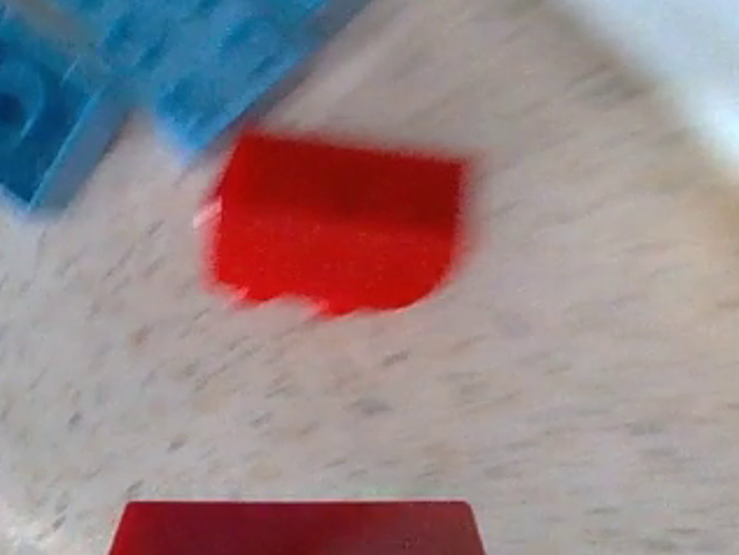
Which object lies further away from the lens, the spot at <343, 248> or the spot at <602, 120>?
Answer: The spot at <602, 120>.
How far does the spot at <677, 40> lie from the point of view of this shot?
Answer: ~6in.
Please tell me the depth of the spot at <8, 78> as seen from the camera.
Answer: ~7in.
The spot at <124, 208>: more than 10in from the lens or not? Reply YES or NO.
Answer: NO.
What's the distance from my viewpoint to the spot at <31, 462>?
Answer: ~8in.
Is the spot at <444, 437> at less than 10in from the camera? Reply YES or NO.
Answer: YES.
